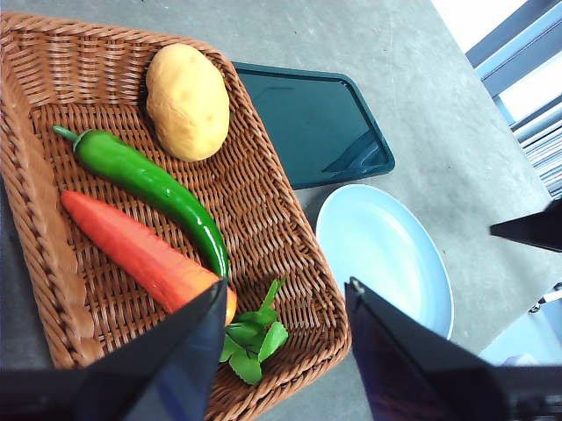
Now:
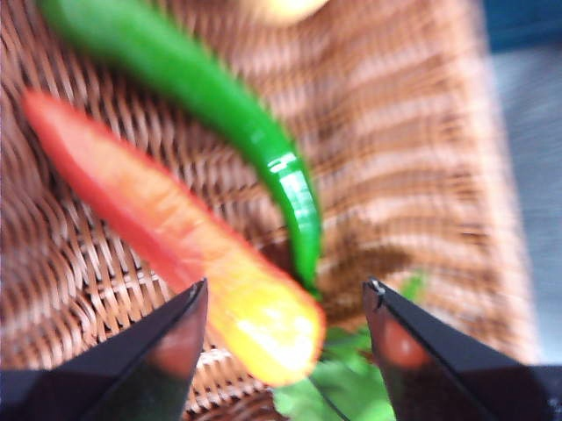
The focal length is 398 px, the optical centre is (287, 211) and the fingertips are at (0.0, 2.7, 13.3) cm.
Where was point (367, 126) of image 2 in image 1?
[240, 213]
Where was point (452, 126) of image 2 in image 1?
[283, 199]
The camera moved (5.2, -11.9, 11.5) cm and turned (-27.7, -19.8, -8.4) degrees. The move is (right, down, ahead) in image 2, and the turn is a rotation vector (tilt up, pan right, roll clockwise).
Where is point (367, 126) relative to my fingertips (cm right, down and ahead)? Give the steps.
Same point in image 1: (240, 213)
Lens distortion: small
Corrected for the turn = (240, 213) rotated by (27.7, 19.8, 8.4) degrees = (401, 4)
Disparity in y = 4 − 126 = -122 px
Pixels from centre = 4 − 211 = -207 px
Depth = (focal length × move down − pixels from centre × move ahead) ÷ disparity = (398 × (-11.9) − (-207) × 11.5) ÷ (-122) = (-4736.2 − (-2380.5)) ÷ (-122) = -2355.7 ÷ (-122) = 19.3 cm
Right of the camera = (x − centre x) × depth ÷ focal length = (367 − 287) × 19.3 ÷ 398 = 3.9 cm
Down from the camera = (y − centre y) × depth ÷ focal length = (126 − 211) × 19.3 ÷ 398 = -4.1 cm
From the fingertips = (right, down, depth) − fingertips = (3.9, -4.1, 19.3) − (0.0, 2.7, 13.3) = (3.9, -6.8, 6.0) cm
Would closing now pinch that exact spot? no
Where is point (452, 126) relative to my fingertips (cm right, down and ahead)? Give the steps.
Same point in image 1: (283, 199)
Lens distortion: small
Corrected for the turn = (283, 199) rotated by (27.7, 19.8, 8.4) degrees = (458, -12)
Disparity in y = -12 − 126 = -138 px
Pixels from centre = -12 − 211 = -223 px
Depth = (focal length × move down − pixels from centre × move ahead) ÷ disparity = (398 × (-11.9) − (-223) × 11.5) ÷ (-138) = (-4736.2 − (-2564.5)) ÷ (-138) = -2171.7 ÷ (-138) = 15.7 cm
Right of the camera = (x − centre x) × depth ÷ focal length = (452 − 287) × 15.7 ÷ 398 = 6.5 cm
Down from the camera = (y − centre y) × depth ÷ focal length = (126 − 211) × 15.7 ÷ 398 = -3.4 cm
From the fingertips = (right, down, depth) − fingertips = (6.5, -3.4, 15.7) − (0.0, 2.7, 13.3) = (6.5, -6.1, 2.4) cm
Would closing now pinch that exact spot? no
